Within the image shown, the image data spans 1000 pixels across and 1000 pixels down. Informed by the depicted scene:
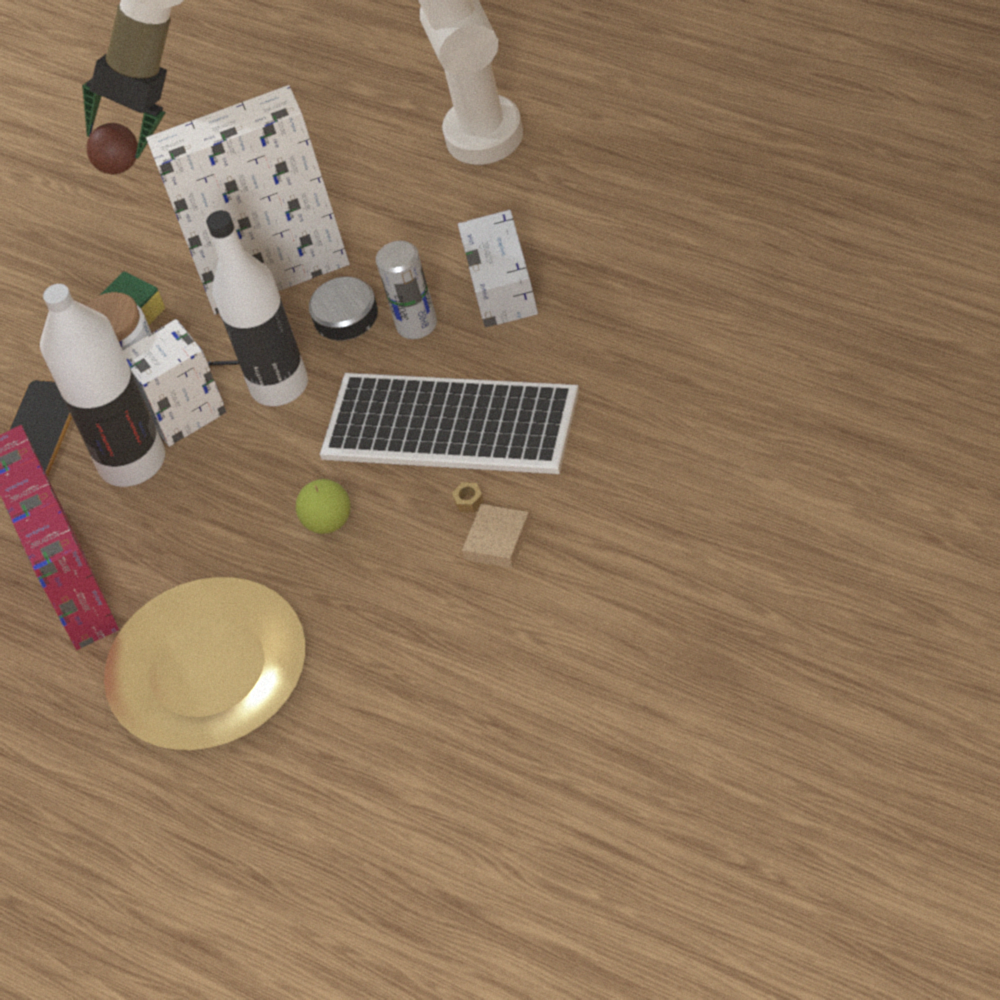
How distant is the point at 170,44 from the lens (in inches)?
145.43

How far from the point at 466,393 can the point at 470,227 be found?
0.773 ft

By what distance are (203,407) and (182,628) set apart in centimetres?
31.7

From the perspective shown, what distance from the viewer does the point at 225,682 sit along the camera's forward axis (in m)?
2.991

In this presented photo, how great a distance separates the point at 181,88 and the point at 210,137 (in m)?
0.508

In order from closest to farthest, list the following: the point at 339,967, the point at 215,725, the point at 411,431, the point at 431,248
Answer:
the point at 339,967
the point at 215,725
the point at 411,431
the point at 431,248

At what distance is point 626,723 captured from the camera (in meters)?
2.870

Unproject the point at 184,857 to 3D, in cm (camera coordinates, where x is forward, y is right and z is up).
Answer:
(286.1, -35.0, -39.6)

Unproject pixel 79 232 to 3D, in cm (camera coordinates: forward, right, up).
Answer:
(349.1, -56.9, 36.2)

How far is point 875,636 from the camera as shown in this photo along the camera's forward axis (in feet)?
9.461

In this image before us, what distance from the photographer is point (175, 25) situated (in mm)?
3717

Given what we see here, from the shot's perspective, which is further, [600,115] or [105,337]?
[600,115]

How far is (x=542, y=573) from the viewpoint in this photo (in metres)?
3.014

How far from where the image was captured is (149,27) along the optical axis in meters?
3.152

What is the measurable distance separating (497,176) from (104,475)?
0.667 meters

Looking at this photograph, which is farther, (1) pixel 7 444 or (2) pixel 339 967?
(1) pixel 7 444

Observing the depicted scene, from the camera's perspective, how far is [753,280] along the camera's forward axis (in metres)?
3.235

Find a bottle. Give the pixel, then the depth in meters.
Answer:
[255, 319], 3.116 meters
